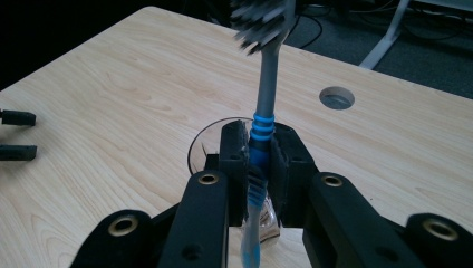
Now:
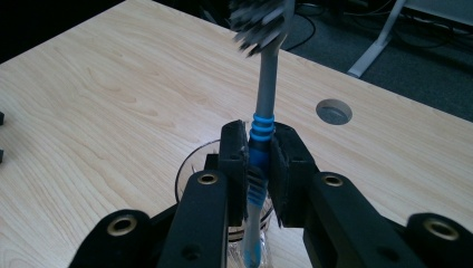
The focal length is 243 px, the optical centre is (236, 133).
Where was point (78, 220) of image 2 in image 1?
[103, 203]
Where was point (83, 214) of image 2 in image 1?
[107, 199]
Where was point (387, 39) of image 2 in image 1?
[396, 34]
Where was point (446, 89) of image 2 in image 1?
[462, 80]
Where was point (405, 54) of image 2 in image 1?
[416, 47]
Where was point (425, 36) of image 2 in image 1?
[436, 28]
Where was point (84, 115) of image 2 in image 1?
[104, 113]
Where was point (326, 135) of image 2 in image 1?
[329, 119]
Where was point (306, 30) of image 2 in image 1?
[313, 31]
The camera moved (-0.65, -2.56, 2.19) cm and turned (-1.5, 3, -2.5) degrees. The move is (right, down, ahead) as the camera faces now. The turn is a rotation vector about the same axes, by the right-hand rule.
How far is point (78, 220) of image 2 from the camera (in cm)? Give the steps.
Match in image 1: (103, 203)
Lens distortion: small
Corrected for the turn = (103, 203) rotated by (1.5, -3, 2.5) degrees = (84, 192)
Disparity in y = 192 - 220 = -28 px
Pixels from centre = 192 - 133 = 59 px
Depth = (focal length · move down - pixels from centre · move ahead) / disparity = (243 · (-2.56) - 59 · 2.19) / (-28) = (-622.08 - 129.21) / (-28) = -751.29 / (-28) = 26.8 cm
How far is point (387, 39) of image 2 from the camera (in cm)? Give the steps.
Match in image 1: (396, 34)
Lens distortion: small
Corrected for the turn = (396, 34) rotated by (1.5, -3, 2.5) degrees = (384, 37)
Disparity in x = 384 - 387 = -3 px, too small to triangulate
Depth ≈ 143.7 cm
